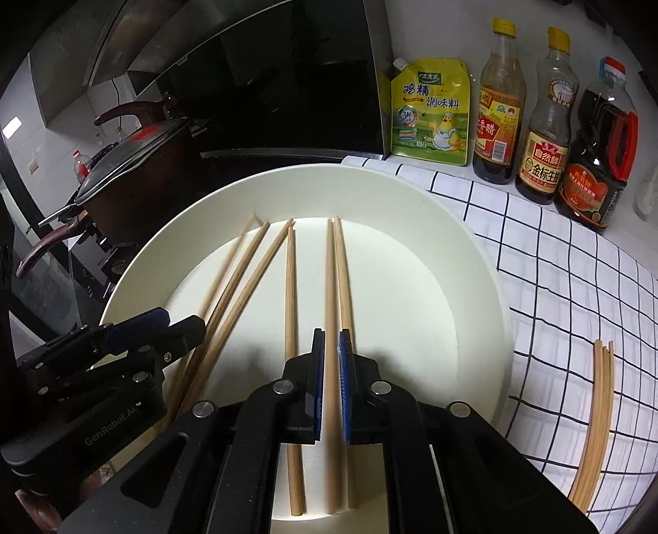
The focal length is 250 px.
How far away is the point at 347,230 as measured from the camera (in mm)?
233

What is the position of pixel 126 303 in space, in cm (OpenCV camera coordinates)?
(-18.6, 2.1, 17.5)

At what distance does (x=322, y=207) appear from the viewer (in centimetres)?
24.0

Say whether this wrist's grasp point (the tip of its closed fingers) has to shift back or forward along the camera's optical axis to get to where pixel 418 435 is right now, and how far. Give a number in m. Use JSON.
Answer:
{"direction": "back", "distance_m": 0.074}

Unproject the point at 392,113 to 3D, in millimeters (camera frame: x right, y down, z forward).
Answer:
(100, -267, 333)

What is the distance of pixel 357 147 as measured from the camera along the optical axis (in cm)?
37.1

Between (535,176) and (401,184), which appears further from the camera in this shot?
(535,176)

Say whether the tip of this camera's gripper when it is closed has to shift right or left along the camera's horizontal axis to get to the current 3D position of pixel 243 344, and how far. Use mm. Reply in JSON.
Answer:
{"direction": "left", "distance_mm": 67}

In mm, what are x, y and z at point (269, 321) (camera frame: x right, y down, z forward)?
(-47, 32, 188)

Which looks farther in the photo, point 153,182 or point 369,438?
point 153,182

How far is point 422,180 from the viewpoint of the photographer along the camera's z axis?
275 millimetres

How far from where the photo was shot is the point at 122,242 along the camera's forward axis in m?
0.239

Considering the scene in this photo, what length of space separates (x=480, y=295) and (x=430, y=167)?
28.3 centimetres

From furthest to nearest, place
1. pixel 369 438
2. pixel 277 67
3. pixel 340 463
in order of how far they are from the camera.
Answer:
1. pixel 277 67
2. pixel 340 463
3. pixel 369 438

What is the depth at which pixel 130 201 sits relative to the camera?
0.674 feet

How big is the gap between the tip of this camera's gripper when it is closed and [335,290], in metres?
0.071

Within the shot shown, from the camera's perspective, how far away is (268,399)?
71 mm

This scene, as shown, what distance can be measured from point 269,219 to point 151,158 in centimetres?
15.4

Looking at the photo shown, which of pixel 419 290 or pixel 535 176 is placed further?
pixel 535 176

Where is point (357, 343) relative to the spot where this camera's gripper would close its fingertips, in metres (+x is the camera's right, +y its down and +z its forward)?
(0.017, 0.006, 0.038)

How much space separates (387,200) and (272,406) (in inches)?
6.97

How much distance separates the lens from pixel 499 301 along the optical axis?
0.345 ft

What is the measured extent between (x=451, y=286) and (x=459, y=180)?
0.173 meters

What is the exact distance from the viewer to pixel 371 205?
0.694ft

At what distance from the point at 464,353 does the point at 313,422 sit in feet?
0.371

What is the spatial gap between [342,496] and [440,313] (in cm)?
13.9

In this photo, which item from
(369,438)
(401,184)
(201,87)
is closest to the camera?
(369,438)
